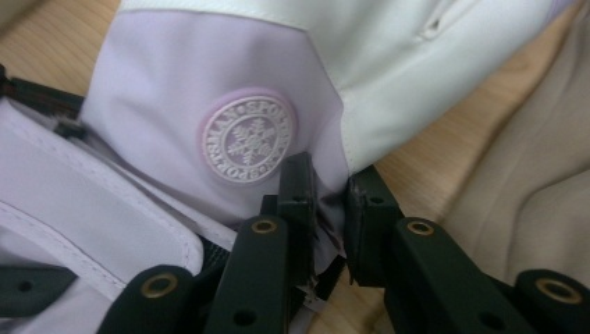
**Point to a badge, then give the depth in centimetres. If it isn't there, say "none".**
(248, 139), 8.7 cm

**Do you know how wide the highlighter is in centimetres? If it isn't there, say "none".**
none

